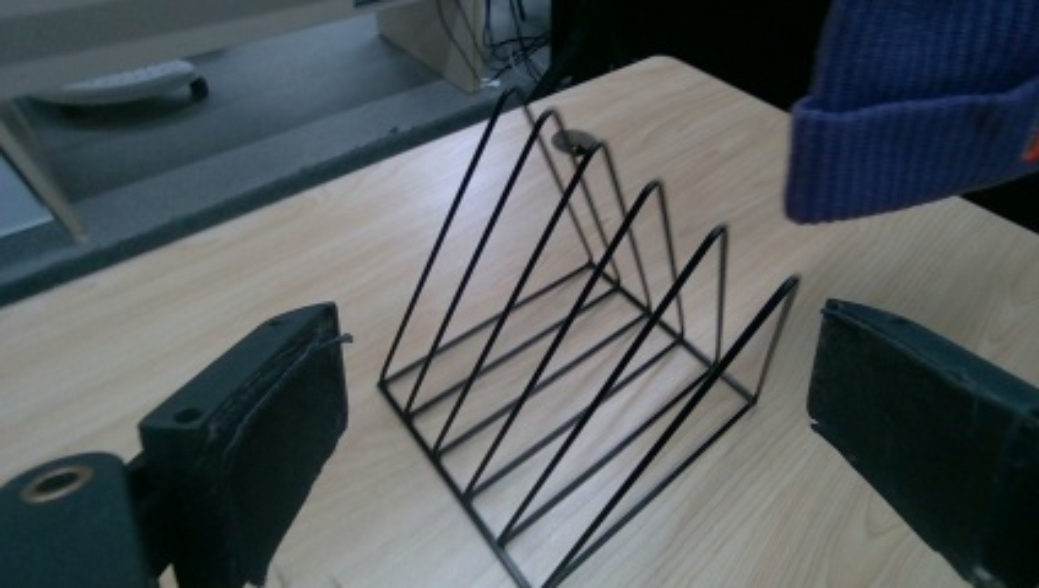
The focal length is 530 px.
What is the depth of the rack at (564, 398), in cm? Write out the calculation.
Physical span ≈ 23.5 cm
Edges: (424, 269), (698, 459)
Span in the image = √((698 − 424)² + (459 − 269)²) = 333 px
Depth = focal length × physical span / span in the image = 530 × 23.5 / 333 = 37.4 cm
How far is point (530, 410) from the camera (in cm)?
33.8
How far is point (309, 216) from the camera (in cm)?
44.3
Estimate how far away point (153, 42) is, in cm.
109.0
